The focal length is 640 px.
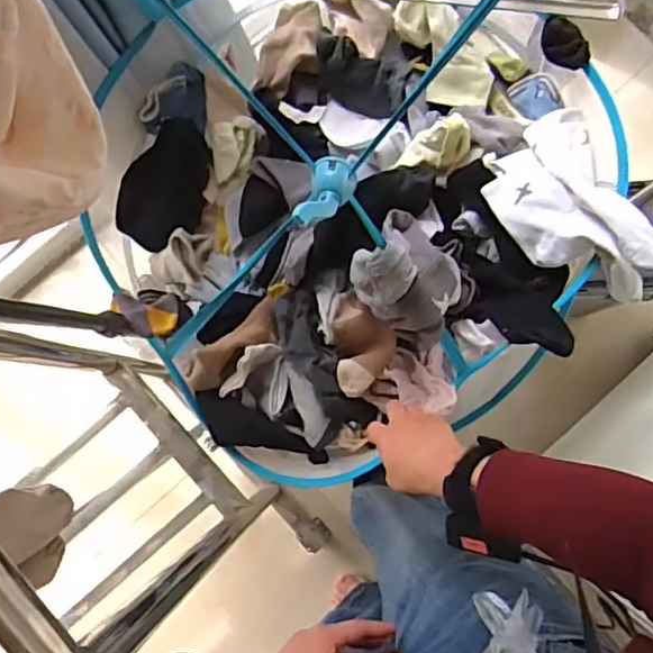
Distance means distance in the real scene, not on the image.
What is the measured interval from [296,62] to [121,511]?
955mm

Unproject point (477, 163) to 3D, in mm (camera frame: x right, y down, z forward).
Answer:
(171, -185, 730)

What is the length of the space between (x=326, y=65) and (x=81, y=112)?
54.5cm

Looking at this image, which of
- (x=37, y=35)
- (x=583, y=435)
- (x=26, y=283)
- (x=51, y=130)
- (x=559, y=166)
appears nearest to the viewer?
(x=37, y=35)

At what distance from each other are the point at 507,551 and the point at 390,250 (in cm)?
27.0

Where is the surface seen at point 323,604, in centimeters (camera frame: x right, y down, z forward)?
(-0.7, 56.1, 127.8)

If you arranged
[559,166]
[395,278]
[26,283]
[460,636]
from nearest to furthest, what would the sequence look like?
[460,636] → [395,278] → [559,166] → [26,283]

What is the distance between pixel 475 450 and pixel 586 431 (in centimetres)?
70.2

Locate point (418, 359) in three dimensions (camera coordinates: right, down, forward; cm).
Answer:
(10.9, 3.9, 75.3)

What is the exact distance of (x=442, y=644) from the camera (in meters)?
0.49

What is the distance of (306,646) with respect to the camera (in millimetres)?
457

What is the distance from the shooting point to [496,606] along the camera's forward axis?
460 millimetres

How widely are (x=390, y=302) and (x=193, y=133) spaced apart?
1.325 feet

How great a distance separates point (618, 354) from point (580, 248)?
74.5cm

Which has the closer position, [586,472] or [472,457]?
[586,472]

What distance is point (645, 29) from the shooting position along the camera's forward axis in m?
1.43

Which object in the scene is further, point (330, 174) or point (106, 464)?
point (106, 464)

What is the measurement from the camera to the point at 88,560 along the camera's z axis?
1.29m

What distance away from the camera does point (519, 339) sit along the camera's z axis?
2.158 feet

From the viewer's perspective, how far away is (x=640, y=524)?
34.8 cm

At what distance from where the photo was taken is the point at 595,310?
4.397 ft

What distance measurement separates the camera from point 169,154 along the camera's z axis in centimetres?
84.7

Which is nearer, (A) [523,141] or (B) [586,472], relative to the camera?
(B) [586,472]
